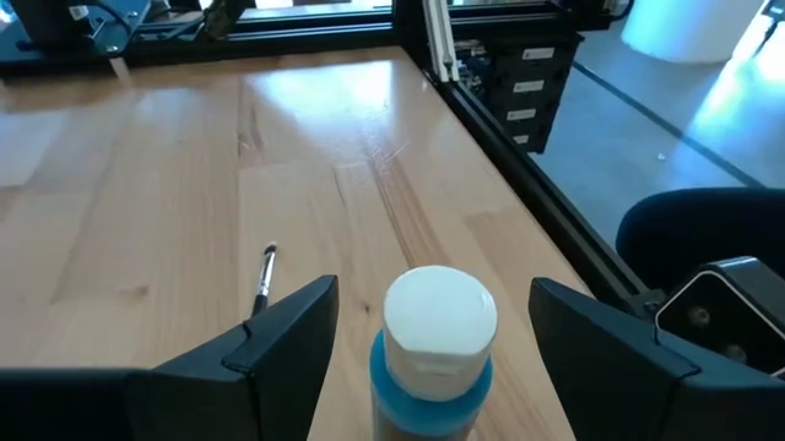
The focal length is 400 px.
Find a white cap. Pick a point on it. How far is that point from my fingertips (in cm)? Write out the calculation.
Where the fingertips would meet: pixel (433, 293), depth ≈ 11.0 cm
White cap: pixel (439, 306), depth ≈ 9.2 cm
Forward = object depth - fingertip depth = 9.2 - 11.0 = -1.8 cm
Right of the fingertips ≈ 0.0 cm
Down from the fingertips ≈ 0.0 cm
Distance = √(forward² + right² + down²) = √((-1.8)² + 0.0² + 0.0²) = 1.8 cm
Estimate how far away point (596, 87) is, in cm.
226.1
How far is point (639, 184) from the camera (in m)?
1.611
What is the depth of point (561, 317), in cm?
8.9
